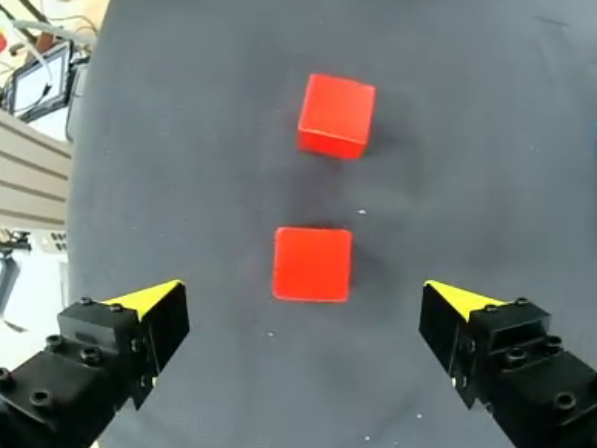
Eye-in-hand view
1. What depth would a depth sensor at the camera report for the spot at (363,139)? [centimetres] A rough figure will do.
13
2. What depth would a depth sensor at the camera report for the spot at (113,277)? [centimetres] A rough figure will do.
16
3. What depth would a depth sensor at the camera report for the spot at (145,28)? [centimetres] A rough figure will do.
17
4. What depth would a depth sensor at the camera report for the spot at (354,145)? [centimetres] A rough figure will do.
14
